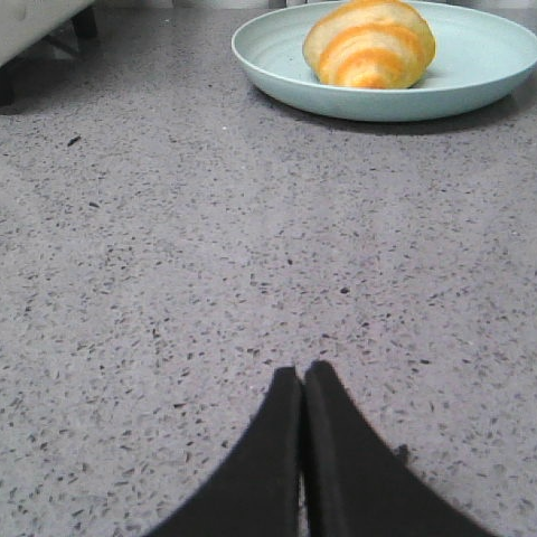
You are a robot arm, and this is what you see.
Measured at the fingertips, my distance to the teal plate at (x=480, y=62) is 341 mm.
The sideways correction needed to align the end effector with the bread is 40 mm to the right.
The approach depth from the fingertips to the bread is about 248 mm.
